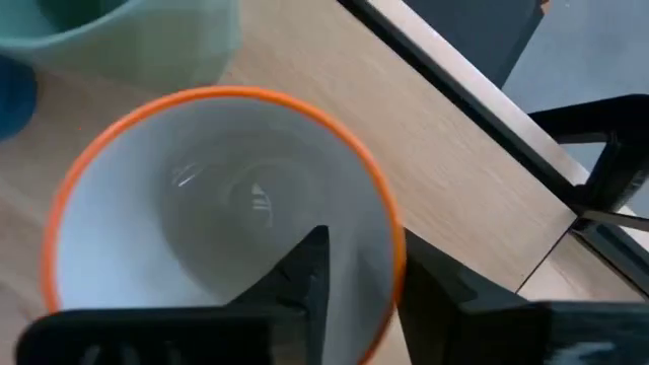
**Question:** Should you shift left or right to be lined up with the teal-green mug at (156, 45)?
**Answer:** Left

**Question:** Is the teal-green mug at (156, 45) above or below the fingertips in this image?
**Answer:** Above

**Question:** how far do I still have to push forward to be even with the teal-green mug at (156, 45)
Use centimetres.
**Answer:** 1.5 centimetres

